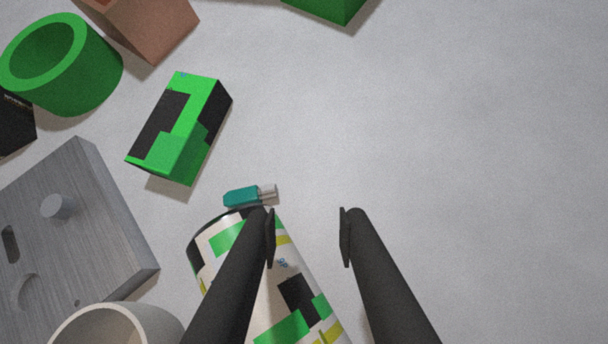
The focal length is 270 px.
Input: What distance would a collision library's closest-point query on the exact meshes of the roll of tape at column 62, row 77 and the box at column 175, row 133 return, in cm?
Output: 10
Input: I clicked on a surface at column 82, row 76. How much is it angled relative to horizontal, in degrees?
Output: 90
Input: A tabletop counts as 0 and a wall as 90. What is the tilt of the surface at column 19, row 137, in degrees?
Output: 90
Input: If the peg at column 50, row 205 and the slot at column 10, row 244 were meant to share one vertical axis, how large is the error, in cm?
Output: 5
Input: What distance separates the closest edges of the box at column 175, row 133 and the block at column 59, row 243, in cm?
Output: 3
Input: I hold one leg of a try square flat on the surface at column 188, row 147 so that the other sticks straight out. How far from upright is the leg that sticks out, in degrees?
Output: 89
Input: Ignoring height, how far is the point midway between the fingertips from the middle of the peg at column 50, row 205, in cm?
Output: 23
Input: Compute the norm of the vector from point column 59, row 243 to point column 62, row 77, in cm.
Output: 16
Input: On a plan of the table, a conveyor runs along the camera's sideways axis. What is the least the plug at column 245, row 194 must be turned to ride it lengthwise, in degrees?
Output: 10
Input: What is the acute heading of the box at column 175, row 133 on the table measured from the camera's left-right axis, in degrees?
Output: 71
